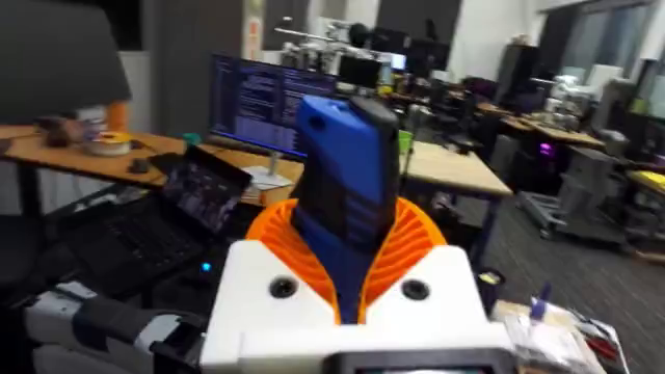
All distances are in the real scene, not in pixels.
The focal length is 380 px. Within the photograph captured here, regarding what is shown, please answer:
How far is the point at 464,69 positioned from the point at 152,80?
4714 mm

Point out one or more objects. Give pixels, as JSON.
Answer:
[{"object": "screwdriver", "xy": [347, 165]}]

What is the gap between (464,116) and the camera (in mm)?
5400

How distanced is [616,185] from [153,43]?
4116 mm

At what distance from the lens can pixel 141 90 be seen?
9.460ft

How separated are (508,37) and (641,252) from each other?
12.738 feet

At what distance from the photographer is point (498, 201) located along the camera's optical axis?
211.6 centimetres

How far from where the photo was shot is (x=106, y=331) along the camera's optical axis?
1.429 feet

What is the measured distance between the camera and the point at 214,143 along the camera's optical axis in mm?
2073

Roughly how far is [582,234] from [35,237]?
369.8cm

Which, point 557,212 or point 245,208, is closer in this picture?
point 245,208

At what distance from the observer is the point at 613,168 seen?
347.4 cm

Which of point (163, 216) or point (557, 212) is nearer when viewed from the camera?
point (163, 216)

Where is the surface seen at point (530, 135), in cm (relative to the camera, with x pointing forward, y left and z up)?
(448.2, -228.1, 54.3)

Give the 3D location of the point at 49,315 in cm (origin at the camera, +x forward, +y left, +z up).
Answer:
(44.4, 33.7, -15.7)

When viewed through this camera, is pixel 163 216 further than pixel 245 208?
No

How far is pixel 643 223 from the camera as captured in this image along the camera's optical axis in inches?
133.85

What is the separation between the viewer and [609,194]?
349.8 centimetres
